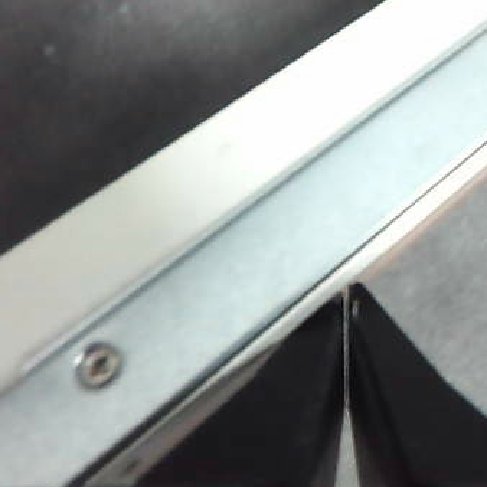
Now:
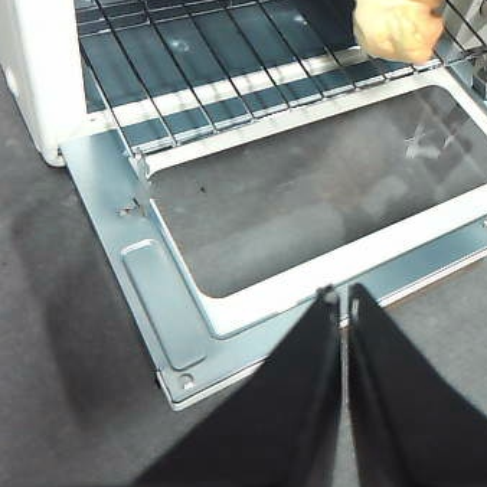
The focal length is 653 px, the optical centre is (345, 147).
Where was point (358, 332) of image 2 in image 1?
on the gripper
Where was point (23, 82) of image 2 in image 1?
out of view
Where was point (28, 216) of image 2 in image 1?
out of view
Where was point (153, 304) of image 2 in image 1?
out of view
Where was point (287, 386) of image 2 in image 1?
on the gripper
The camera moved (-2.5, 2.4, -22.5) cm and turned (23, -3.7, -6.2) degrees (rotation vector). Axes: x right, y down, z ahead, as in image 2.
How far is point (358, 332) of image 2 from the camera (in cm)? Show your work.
In image 1: it moves with the camera, so can't triangulate
Estimated depth ~ 9.9 cm
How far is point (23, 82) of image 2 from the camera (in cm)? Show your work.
In image 1: out of view, so can't triangulate
Estimated depth ~ 33.6 cm
